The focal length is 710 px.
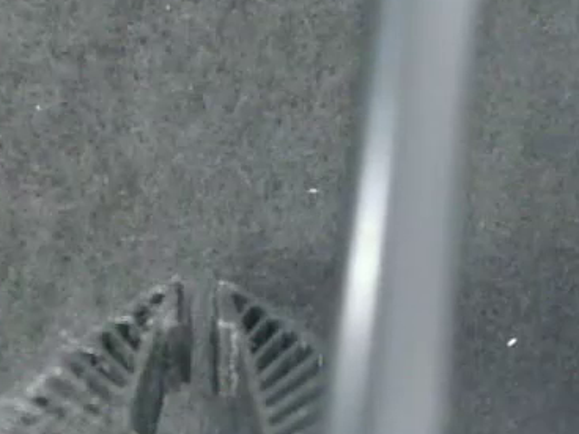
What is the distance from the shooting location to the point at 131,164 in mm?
134

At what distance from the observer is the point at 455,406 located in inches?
5.30

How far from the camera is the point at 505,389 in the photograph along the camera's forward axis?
135mm

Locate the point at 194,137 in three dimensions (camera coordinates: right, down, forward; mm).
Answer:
(-18, -15, 135)

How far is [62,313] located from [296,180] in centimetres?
5.0

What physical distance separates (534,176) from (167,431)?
8.4 cm

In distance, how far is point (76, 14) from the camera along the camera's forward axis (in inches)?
5.32

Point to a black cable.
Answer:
(411, 121)

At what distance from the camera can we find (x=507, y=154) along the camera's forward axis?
13.7 cm

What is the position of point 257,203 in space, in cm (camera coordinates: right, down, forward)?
(-0.6, -0.3, 13.4)

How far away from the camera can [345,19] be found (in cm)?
13.8

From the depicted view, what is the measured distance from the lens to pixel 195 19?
0.136 meters

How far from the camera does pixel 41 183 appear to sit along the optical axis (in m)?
0.133

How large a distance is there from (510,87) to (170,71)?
6.5 centimetres

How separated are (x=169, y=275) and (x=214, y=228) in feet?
0.040
